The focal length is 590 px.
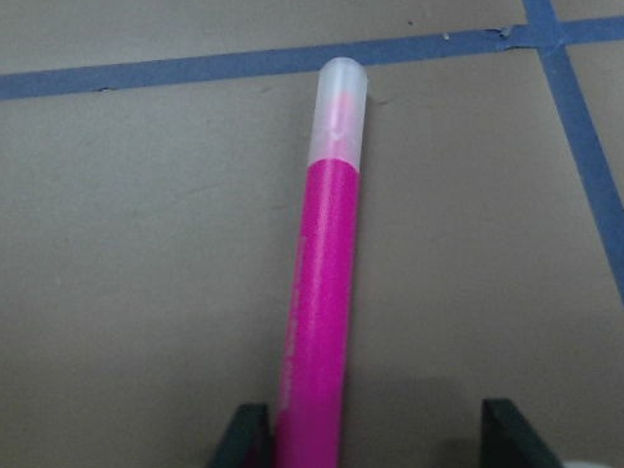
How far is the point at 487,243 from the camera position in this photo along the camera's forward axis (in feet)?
0.570

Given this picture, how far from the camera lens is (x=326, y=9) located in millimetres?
207

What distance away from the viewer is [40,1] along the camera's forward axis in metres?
0.211

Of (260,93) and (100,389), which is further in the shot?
(260,93)

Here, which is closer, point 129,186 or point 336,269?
point 336,269

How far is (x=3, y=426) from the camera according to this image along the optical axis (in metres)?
0.158

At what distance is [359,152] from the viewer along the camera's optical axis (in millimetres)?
182

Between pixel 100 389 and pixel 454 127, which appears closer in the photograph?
pixel 100 389

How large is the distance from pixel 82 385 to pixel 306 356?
0.201 feet

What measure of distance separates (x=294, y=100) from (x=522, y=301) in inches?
3.70

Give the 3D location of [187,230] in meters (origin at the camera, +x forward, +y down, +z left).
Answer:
(0.177, -0.001, 0.037)

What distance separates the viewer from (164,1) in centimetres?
20.9

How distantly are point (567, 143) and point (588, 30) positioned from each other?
4.8 cm

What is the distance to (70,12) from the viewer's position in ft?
0.684

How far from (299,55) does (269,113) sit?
0.081ft

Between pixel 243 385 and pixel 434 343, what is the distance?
0.053m

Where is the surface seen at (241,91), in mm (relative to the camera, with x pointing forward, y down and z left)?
(195, -47, 23)

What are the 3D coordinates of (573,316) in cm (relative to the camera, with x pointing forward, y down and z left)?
(16.5, 2.3, -7.3)

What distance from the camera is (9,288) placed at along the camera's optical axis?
0.562 ft

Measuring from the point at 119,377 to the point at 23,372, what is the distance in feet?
0.086

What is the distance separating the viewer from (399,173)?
183 mm
